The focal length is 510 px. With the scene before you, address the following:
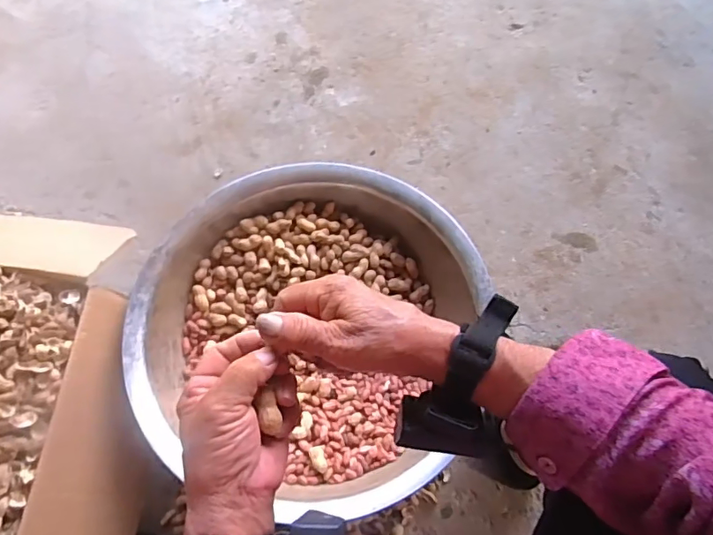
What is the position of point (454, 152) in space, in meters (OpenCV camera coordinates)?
(0.162, -0.191, 0.847)

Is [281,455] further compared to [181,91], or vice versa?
[181,91]

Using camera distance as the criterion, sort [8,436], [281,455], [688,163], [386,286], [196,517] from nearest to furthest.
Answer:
[196,517]
[281,455]
[8,436]
[386,286]
[688,163]

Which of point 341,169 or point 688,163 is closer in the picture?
point 341,169

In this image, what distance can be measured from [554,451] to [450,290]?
414 mm

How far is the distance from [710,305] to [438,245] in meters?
0.399

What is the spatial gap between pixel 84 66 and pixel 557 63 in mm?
819

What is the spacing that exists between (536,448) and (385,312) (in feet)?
0.426

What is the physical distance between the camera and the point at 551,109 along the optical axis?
0.859 metres

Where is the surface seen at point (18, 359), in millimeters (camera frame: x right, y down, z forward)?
(-361, 99, 561)

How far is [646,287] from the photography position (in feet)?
2.420

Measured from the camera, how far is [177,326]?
0.674 meters

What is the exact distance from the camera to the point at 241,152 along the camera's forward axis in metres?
0.833

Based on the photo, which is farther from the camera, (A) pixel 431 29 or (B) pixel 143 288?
(A) pixel 431 29

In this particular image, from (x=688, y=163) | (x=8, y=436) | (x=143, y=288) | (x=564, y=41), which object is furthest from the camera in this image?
(x=564, y=41)

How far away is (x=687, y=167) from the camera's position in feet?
2.573

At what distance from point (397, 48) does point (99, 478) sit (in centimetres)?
77.2

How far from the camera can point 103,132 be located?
849mm

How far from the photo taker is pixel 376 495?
534 millimetres

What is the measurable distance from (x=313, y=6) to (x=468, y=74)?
0.308m

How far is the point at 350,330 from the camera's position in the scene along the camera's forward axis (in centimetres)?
32.2

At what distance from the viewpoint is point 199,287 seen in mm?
687

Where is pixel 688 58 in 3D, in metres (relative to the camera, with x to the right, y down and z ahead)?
(0.560, -0.351, 0.847)
